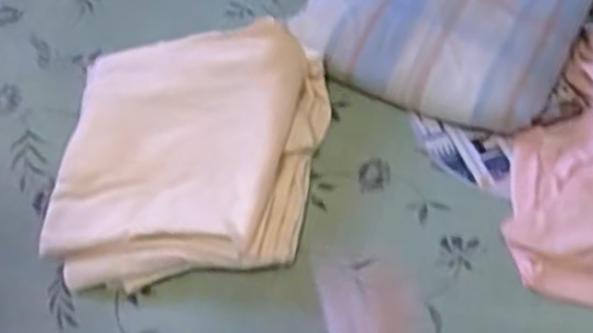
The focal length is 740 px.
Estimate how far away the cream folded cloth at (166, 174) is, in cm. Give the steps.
Endpoints: (62, 157), (314, 155)
Actual size ≈ 22.7 cm
Size in the image = √((314 − 62)² + (157 − 155)²) = 252 px
Distance from the camera = focal length × actual size ÷ size in the image = 740 × 22.7 ÷ 252 = 66.7 cm
